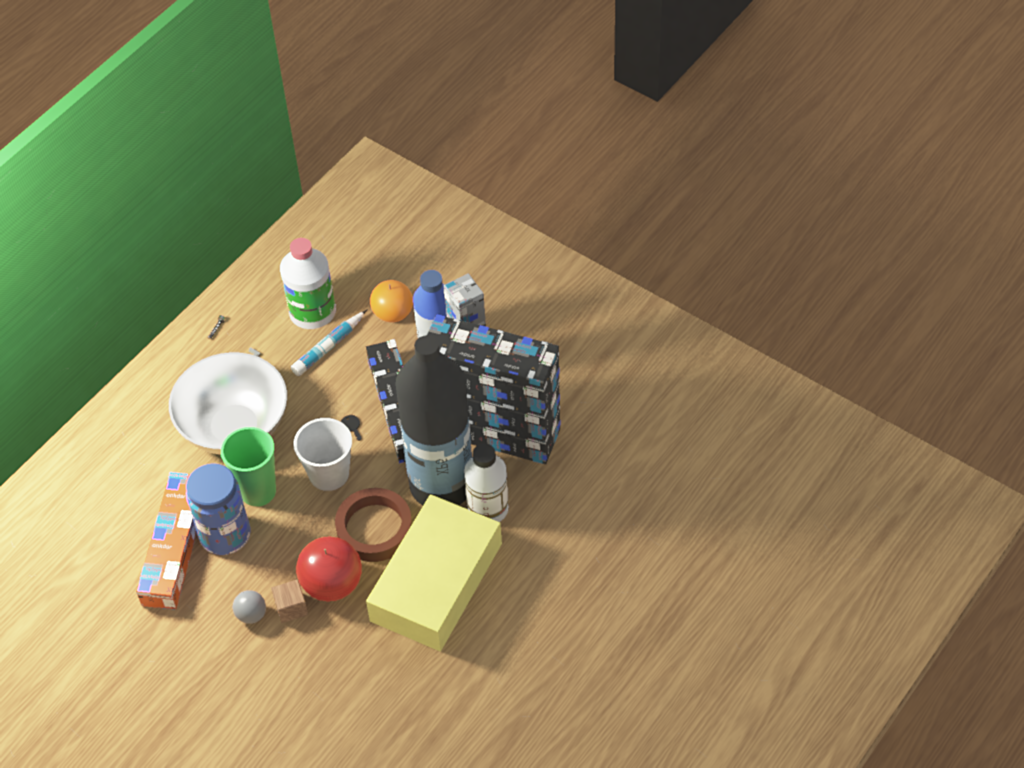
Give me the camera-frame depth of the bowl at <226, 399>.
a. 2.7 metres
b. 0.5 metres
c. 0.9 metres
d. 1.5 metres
a
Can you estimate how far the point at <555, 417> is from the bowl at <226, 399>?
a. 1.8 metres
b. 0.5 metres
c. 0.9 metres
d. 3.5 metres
b
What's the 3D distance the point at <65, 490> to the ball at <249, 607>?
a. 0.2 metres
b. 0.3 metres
b
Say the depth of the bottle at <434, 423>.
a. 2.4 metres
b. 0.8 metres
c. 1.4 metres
a
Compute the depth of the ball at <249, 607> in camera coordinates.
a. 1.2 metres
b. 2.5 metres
b
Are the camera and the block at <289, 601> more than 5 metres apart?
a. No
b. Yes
a
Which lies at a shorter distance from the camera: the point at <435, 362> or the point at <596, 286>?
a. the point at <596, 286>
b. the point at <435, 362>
b
